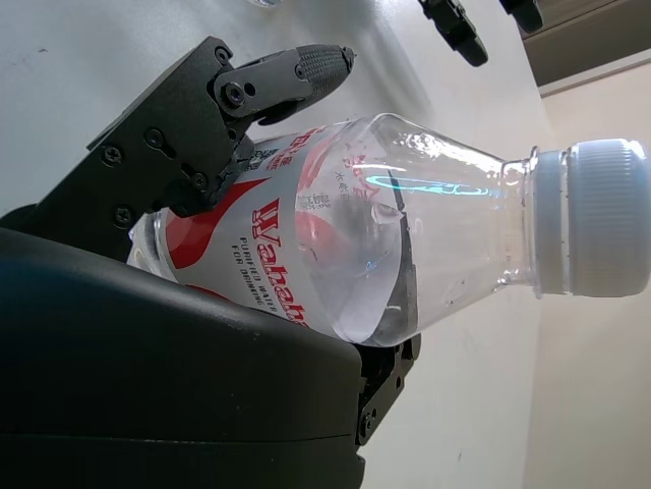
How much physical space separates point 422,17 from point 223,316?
0.431 metres

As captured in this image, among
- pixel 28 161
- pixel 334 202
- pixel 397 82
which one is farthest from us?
pixel 397 82

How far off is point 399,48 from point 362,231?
12.70 inches

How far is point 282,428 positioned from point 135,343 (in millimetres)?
31

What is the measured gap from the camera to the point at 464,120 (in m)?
0.470

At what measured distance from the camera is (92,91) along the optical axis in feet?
0.525

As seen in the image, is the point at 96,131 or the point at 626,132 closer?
the point at 96,131

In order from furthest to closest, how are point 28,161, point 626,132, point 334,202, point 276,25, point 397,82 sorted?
point 626,132 > point 397,82 > point 276,25 > point 28,161 > point 334,202

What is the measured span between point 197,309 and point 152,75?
160mm

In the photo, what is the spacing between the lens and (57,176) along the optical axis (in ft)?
0.488

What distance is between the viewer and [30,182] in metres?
0.142

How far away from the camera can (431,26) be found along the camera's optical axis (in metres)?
0.418

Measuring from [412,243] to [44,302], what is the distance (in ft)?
0.229

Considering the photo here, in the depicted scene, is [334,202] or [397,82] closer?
[334,202]

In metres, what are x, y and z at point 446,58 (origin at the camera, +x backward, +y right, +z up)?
(-0.443, 0.125, 0.208)

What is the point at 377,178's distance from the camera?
0.309ft

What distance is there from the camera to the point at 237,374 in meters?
0.064

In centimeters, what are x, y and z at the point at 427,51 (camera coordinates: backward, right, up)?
(-40.6, 9.6, 19.8)

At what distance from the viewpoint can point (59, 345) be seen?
0.047m

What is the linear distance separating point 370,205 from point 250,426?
53 millimetres

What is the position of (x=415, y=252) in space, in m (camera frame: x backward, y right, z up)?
(-0.093, 0.019, -0.002)

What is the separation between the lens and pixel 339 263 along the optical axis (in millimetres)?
94

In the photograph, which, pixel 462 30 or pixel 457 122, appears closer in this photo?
pixel 462 30
